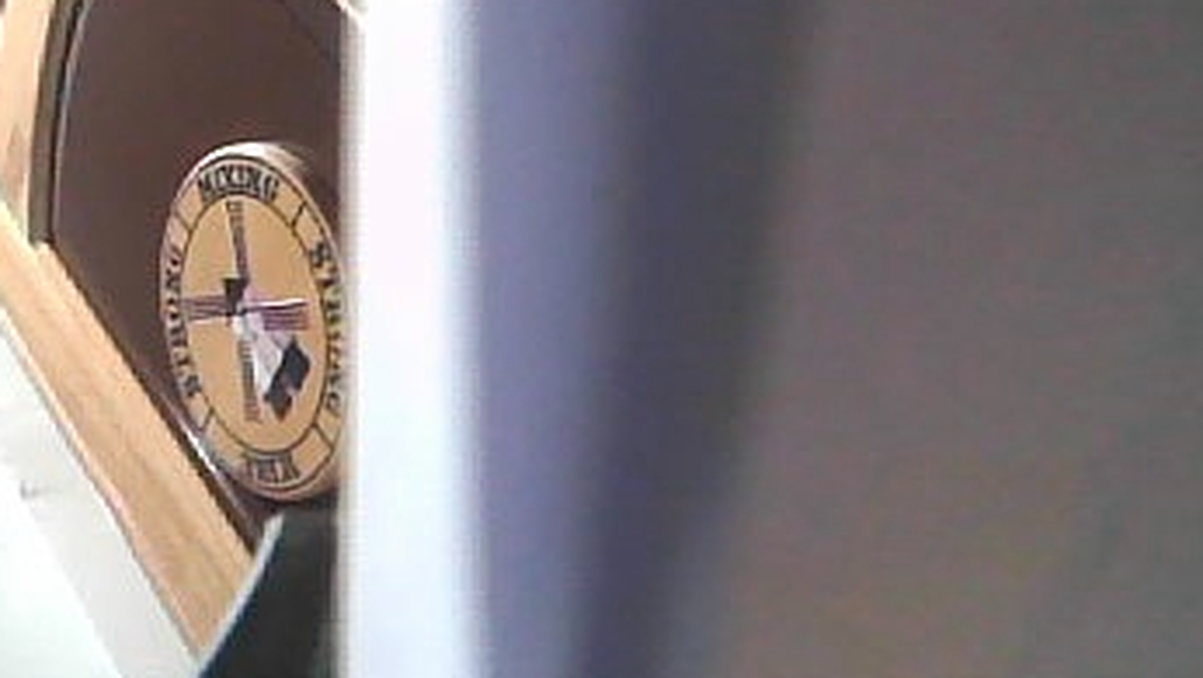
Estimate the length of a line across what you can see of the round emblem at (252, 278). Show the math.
Physical size: about 16.5 cm
Edges: (252, 147), (252, 491)
Size in the image = 491 - 147 = 344 px
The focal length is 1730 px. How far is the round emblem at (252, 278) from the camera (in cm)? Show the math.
Depth = focal length * physical size / size in the image = 1730 * 16.5 / 344 = 83.0 cm
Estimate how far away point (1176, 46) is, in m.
0.347
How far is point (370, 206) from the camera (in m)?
0.078
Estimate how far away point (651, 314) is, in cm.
17.3
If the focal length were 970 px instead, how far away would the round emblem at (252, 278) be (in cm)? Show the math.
Depth = focal length * physical size / size in the image = 970 * 16.5 / 344 = 46.5 cm
